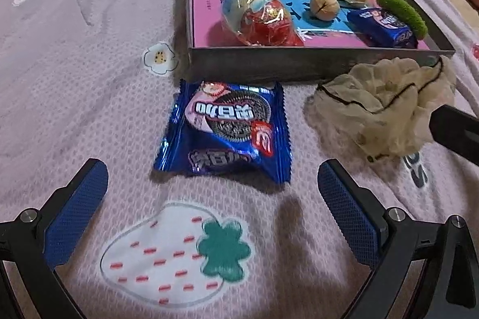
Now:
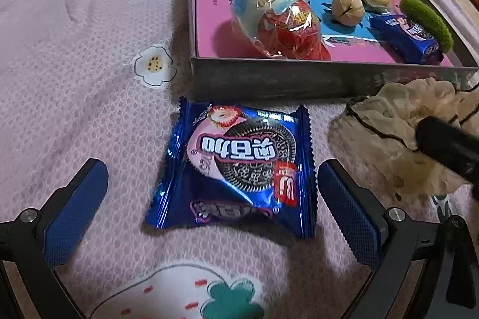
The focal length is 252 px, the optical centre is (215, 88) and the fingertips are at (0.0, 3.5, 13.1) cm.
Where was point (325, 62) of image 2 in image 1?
[296, 47]
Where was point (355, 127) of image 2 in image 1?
[325, 100]
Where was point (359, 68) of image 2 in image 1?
[330, 53]
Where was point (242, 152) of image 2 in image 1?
[227, 114]
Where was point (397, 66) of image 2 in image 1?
[366, 50]
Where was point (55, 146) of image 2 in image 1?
[82, 118]
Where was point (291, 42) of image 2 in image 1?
[267, 33]
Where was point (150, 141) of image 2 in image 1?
[158, 113]
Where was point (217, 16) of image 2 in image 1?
[211, 18]
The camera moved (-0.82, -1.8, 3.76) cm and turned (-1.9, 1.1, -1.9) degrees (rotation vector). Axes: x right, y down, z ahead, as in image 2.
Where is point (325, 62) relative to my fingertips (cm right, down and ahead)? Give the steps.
In image 1: (296, 47)
Lens distortion: too large to triangulate
Depth ≈ 13.5 cm
Right of the camera ≈ 6.4 cm
Down from the camera ≈ -1.5 cm
Offset = (right, down, depth) − fingertips = (6.4, -1.5, 13.5) − (0.0, 3.5, 13.1) = (6.4, -5.0, 0.4) cm
Between the fingers? no
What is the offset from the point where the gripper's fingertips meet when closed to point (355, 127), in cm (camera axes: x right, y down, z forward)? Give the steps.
In image 1: (325, 100)
Lens distortion: too large to triangulate
Depth ≈ 12.5 cm
Right of the camera ≈ 7.9 cm
Down from the camera ≈ 2.2 cm
Offset = (right, down, depth) − fingertips = (7.9, 2.2, 12.5) − (0.0, 3.5, 13.1) = (7.9, -1.3, -0.6) cm
Between the fingers? no
